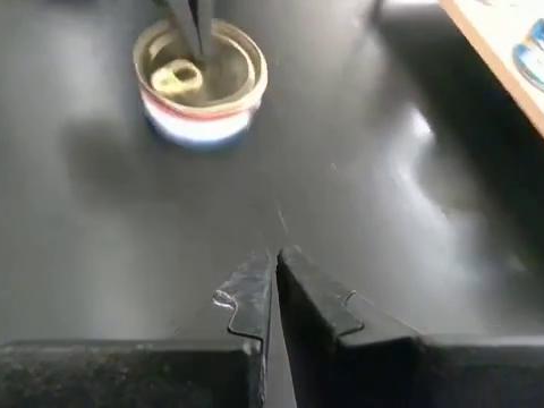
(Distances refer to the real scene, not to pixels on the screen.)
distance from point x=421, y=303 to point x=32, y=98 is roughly 11.9 in
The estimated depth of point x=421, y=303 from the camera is 9.7 in.
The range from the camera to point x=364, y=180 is 11.1 in.
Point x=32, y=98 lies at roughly 9.8 in from the camera.
